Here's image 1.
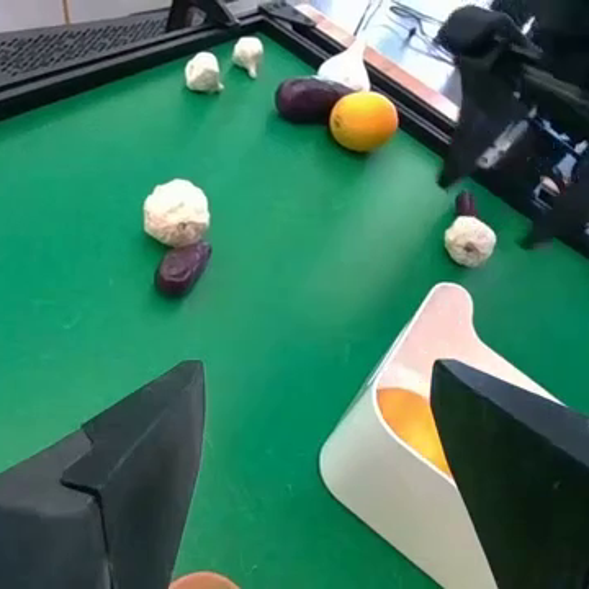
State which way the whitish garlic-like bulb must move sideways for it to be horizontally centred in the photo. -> left
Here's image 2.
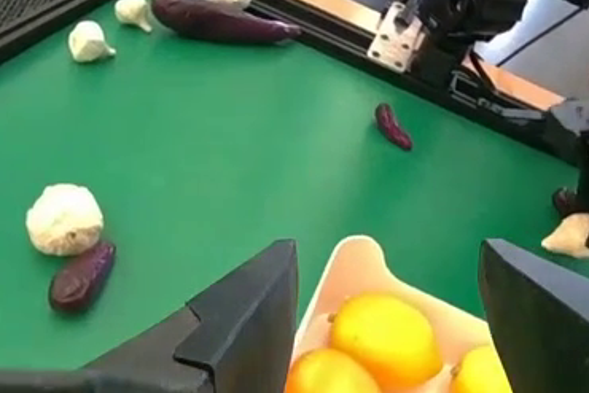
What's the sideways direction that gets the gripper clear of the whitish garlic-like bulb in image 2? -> left
